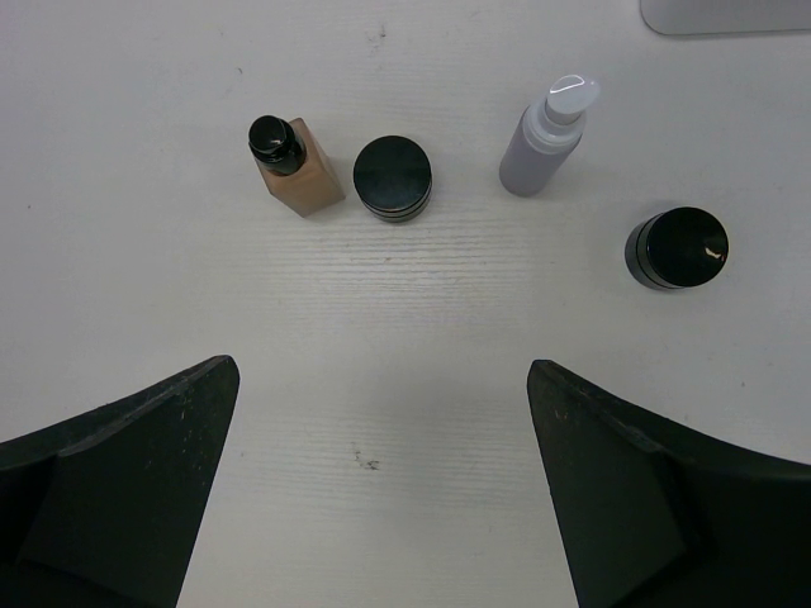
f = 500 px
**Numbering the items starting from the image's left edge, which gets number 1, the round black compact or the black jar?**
The round black compact

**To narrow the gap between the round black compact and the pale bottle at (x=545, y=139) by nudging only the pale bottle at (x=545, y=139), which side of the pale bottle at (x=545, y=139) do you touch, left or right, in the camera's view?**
Right

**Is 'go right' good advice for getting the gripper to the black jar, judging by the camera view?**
Yes

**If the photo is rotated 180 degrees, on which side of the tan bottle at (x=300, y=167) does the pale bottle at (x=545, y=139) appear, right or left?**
Left

